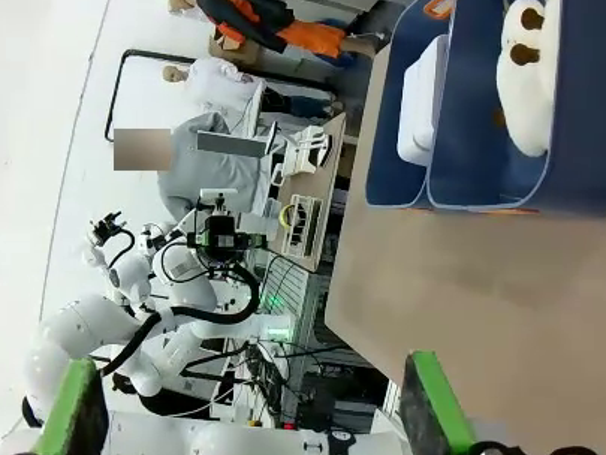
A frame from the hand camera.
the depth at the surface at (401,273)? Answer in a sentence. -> The surface at (401,273) has a depth from the camera of 79.9cm.
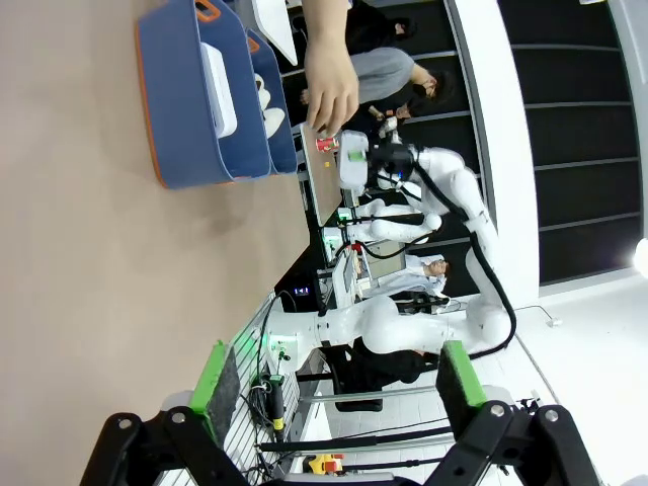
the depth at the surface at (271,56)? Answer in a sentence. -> The surface at (271,56) has a depth from the camera of 70.5cm.
